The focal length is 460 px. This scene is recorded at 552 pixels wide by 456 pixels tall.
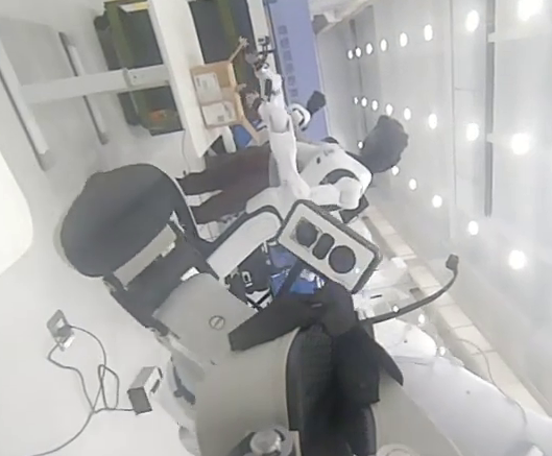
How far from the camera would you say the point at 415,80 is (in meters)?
7.193

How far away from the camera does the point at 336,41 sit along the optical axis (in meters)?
7.661

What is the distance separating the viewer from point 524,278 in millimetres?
5776

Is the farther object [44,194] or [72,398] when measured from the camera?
[44,194]

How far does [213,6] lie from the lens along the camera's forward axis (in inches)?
122.91

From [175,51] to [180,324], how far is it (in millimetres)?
1840

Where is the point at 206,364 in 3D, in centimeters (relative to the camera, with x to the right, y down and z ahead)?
(-3.6, 7.3, 24.0)

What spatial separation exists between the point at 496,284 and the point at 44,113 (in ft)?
18.743

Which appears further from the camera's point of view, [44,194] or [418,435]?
[44,194]

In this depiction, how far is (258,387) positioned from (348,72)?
311.22 inches

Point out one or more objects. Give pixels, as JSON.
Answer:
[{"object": "tie", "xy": [339, 340]}]

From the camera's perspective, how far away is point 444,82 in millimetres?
6686

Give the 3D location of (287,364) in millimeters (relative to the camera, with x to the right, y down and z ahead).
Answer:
(3, 34, 109)

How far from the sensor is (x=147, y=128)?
11.334 ft

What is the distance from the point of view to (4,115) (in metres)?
1.940

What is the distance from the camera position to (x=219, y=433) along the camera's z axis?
0.105m

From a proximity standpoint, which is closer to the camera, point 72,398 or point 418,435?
point 418,435

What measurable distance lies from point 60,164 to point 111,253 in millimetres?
2170
